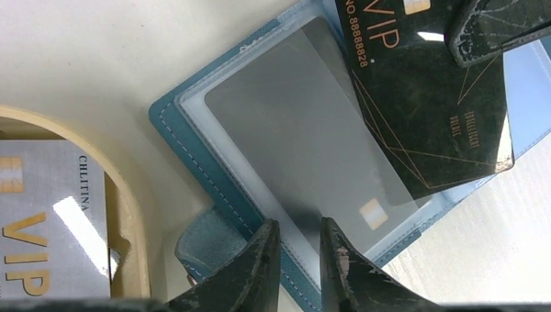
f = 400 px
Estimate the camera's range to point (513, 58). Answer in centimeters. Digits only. 15.3
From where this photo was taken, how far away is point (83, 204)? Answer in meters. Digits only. 0.131
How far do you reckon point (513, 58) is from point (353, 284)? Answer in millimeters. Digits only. 125
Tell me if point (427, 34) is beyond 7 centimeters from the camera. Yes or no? yes
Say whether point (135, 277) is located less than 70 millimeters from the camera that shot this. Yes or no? no
